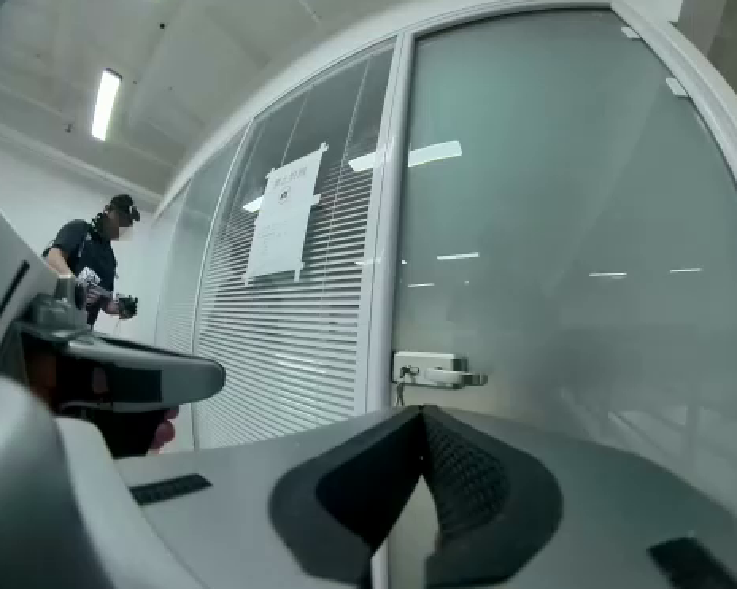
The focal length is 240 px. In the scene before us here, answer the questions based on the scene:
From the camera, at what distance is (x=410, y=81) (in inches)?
25.90

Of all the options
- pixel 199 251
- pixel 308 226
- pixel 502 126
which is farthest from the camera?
pixel 199 251

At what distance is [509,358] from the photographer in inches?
15.46

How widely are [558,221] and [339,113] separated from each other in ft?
2.783

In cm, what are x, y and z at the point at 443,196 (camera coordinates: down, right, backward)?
(-23.8, 17.5, -52.7)

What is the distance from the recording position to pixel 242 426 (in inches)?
31.07

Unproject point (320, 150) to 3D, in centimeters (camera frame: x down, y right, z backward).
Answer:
(-51.3, -18.9, -79.0)

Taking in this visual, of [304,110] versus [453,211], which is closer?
[453,211]

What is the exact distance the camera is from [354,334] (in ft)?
1.811

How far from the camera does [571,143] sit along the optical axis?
0.356 metres

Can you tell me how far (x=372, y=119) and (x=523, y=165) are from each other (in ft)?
1.656

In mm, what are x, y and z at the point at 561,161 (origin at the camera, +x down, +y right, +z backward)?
(-294, 405, -368)

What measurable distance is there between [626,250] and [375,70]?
104.3 cm

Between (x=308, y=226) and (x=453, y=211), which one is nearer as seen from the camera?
(x=453, y=211)

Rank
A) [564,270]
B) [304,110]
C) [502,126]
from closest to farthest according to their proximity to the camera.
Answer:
[564,270], [502,126], [304,110]

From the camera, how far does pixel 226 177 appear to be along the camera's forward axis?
52.14 inches

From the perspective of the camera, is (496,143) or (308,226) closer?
(496,143)

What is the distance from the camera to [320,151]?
0.788 m

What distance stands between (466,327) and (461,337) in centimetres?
2.2

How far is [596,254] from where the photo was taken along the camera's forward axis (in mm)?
317

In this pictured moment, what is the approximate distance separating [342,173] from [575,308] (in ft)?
2.312

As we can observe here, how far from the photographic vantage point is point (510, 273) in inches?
16.30

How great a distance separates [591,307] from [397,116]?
0.709 metres
